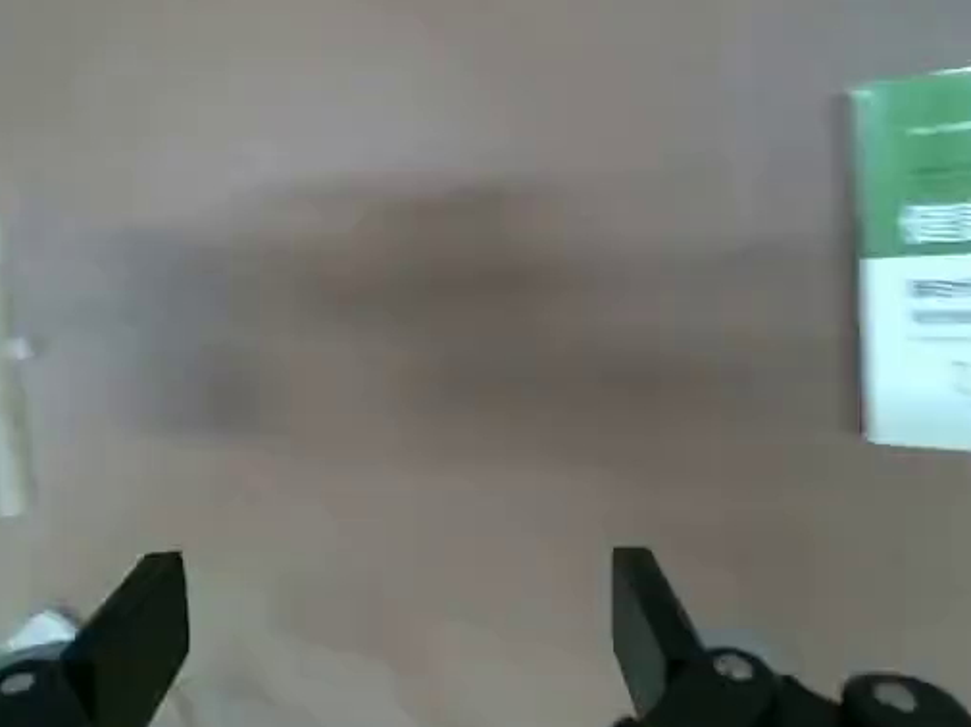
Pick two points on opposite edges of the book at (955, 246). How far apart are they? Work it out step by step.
Real size: about 23.7 cm
Edges: (955, 70), (955, 449)
Apparent size = 449 - 70 = 379 px
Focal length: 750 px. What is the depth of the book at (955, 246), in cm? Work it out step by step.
Depth = focal length * real size / apparent size = 750 * 23.7 / 379 = 46.9 cm
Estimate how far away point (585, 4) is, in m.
0.587
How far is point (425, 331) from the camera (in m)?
0.711
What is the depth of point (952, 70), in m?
0.442
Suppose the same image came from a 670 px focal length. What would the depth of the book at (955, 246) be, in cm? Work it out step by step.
Depth = focal length * real size / apparent size = 670 * 23.7 / 379 = 41.9 cm
